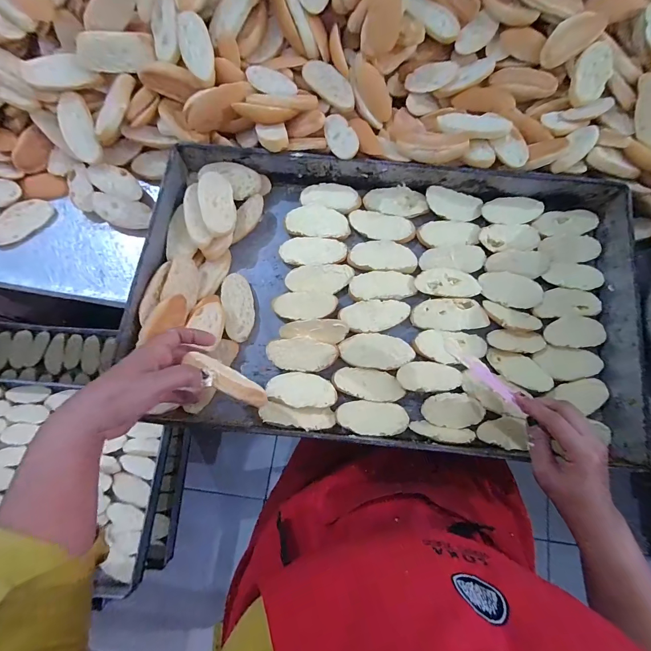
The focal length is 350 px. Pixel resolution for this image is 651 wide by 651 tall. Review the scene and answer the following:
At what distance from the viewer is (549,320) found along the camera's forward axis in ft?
1.495

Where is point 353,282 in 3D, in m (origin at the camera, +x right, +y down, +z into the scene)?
(0.040, -0.058, 0.469)

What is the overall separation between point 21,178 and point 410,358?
0.608 meters

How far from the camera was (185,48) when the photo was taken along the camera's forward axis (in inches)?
18.70

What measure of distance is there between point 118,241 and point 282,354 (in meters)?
0.301

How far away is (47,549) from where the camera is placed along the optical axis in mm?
267

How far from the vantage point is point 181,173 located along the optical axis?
19.74 inches

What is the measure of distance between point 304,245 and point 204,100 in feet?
0.752

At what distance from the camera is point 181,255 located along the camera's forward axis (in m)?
0.462

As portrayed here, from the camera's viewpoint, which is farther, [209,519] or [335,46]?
[209,519]

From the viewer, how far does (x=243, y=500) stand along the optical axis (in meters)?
1.037

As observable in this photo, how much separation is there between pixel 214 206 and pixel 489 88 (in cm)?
42.9

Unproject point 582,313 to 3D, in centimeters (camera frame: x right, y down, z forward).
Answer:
(34.6, -1.6, 44.3)

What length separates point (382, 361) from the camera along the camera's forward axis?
444mm

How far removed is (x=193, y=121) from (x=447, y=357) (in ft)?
1.527

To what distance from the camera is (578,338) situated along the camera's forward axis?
43.7 centimetres

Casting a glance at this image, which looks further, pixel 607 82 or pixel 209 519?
pixel 209 519

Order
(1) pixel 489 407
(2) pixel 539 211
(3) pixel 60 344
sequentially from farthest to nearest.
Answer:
(3) pixel 60 344 → (2) pixel 539 211 → (1) pixel 489 407

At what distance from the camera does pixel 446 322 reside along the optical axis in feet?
1.498

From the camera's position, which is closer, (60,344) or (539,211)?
(539,211)

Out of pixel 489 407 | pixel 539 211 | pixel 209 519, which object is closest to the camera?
pixel 489 407

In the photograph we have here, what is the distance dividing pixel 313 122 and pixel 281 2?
17.0 centimetres

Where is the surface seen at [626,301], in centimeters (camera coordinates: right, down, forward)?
(38.0, -3.0, 41.3)
